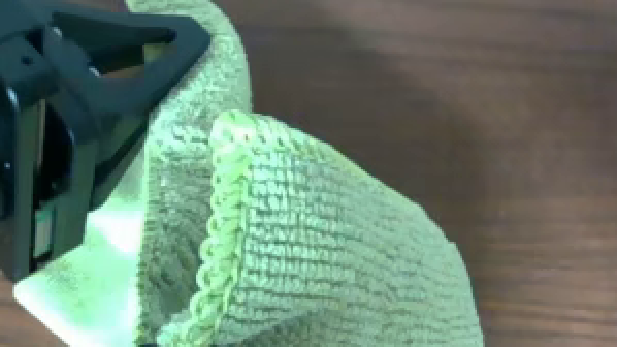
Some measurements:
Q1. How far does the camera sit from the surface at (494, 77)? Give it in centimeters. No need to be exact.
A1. 33 centimeters, roughly.

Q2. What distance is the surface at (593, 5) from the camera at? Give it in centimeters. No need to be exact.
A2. About 33 centimeters.

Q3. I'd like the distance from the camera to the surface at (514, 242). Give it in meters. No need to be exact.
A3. Roughly 0.31 meters from the viewpoint.

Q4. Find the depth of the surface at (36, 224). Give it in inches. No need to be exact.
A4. Close to 7 inches.

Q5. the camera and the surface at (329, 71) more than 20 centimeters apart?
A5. Yes

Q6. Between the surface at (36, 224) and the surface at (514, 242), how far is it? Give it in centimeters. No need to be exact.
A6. Around 20 centimeters, point to point.

